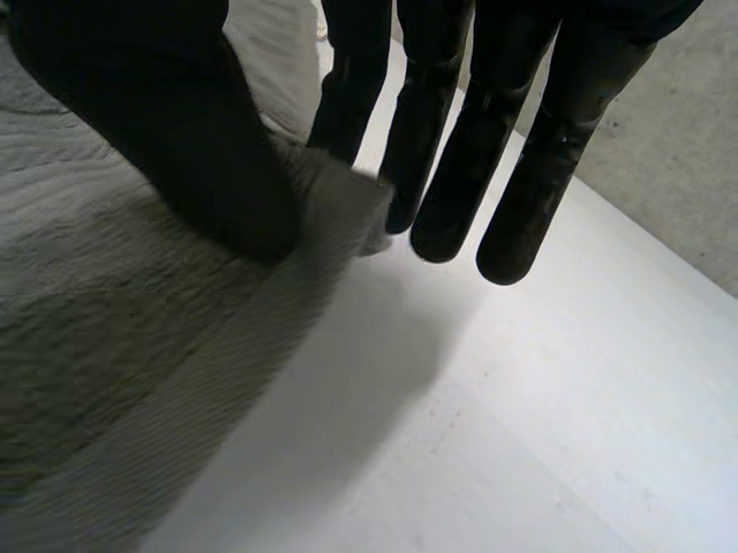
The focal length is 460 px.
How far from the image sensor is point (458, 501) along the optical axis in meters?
0.12

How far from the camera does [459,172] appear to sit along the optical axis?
126 millimetres

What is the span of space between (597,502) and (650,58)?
1.883 ft

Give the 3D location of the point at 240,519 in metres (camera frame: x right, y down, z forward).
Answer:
(-0.025, 0.050, 0.091)

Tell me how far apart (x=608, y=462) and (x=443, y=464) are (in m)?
0.08

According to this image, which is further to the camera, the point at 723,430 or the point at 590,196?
the point at 590,196

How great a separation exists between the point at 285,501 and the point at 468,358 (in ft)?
0.30

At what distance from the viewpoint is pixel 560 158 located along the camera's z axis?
11.4 cm

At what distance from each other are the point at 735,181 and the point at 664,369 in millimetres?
408

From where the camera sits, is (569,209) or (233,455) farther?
(569,209)

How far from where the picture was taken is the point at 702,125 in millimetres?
527

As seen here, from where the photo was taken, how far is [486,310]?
19.8 cm

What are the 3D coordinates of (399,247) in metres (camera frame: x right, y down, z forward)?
(0.015, -0.011, 0.199)

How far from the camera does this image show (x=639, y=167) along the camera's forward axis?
1.877 feet

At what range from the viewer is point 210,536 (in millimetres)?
87

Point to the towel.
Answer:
(115, 346)

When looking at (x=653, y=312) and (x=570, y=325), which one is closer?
(x=570, y=325)

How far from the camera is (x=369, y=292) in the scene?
0.540ft
